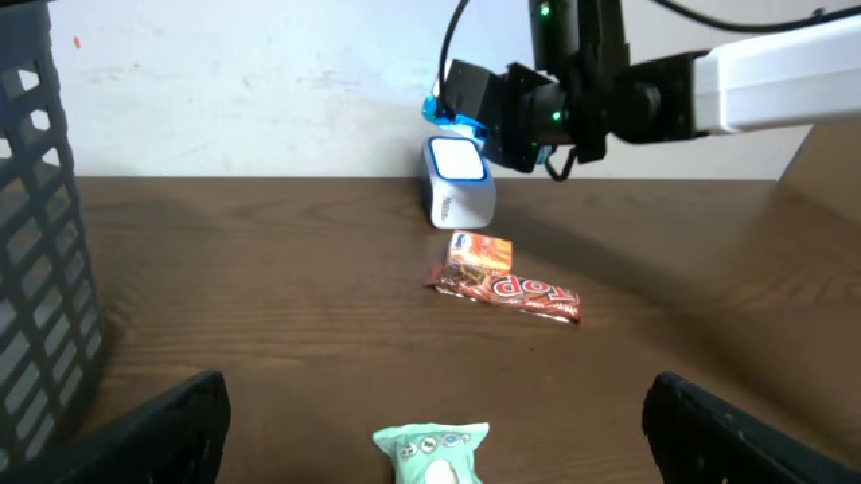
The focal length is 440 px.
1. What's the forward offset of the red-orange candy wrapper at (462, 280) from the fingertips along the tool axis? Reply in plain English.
Roughly 34.4 cm.
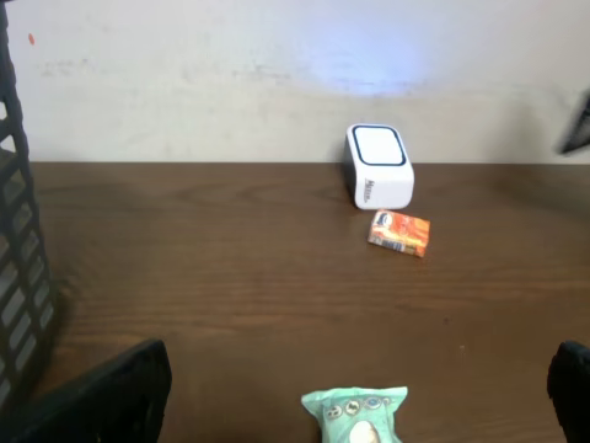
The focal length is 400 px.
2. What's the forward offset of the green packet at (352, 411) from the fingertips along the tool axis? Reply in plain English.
Roughly 13.9 cm.
